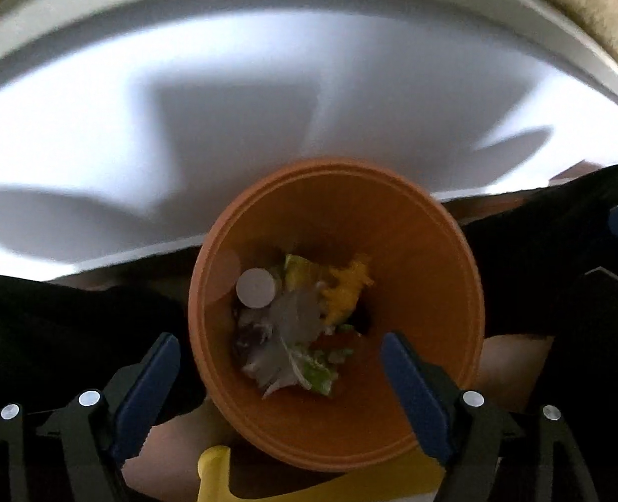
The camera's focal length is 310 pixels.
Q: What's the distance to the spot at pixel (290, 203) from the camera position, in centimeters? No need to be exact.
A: 27 cm.
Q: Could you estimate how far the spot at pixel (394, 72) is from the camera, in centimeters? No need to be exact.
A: 15 cm.
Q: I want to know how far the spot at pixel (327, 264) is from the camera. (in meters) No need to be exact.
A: 0.44 m.
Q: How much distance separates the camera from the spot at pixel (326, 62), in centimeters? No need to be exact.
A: 14 cm.
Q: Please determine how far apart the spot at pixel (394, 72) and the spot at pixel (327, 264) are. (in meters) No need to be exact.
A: 0.31 m.
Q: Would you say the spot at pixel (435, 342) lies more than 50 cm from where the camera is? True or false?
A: False.
